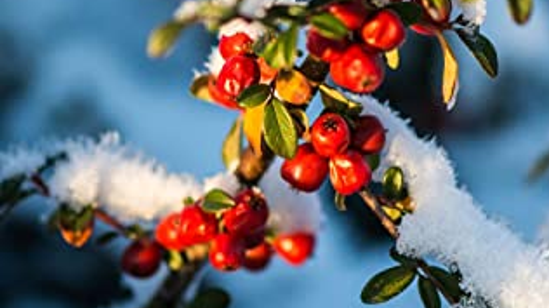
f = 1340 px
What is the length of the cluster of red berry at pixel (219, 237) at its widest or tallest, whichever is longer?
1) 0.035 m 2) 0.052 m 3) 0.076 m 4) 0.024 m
1
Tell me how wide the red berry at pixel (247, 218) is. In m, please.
0.009 m.
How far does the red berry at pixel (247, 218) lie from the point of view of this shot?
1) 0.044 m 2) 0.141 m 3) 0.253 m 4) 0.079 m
3
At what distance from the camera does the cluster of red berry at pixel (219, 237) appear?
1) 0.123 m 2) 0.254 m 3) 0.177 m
2
